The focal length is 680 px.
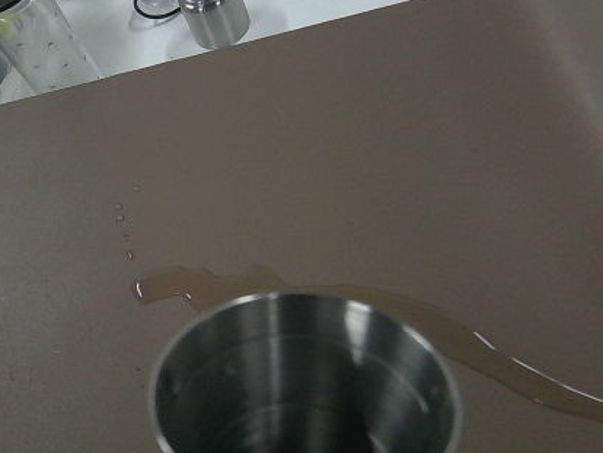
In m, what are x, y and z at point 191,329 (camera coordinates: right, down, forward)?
(-0.031, 0.029, 0.187)

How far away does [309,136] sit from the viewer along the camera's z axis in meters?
0.416

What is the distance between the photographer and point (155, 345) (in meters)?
0.362

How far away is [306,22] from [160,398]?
508mm

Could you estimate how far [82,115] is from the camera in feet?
1.549

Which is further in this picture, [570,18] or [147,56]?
[147,56]

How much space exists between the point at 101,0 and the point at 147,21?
8.2 cm

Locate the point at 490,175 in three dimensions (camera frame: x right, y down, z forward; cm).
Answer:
(10.0, -2.7, 37.3)

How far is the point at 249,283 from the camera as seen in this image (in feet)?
1.214

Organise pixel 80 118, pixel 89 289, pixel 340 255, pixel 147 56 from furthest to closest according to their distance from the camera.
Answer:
pixel 147 56, pixel 80 118, pixel 89 289, pixel 340 255

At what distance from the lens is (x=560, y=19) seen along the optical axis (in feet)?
1.359

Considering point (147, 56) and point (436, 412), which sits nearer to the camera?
point (436, 412)

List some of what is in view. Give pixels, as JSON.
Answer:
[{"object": "upright steel cup", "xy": [302, 415]}]

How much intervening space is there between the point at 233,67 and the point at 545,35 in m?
0.196

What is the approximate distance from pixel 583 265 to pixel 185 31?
0.456m

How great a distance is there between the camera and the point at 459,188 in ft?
1.223

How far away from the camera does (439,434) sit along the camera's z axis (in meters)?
0.176

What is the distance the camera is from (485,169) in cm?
37.5
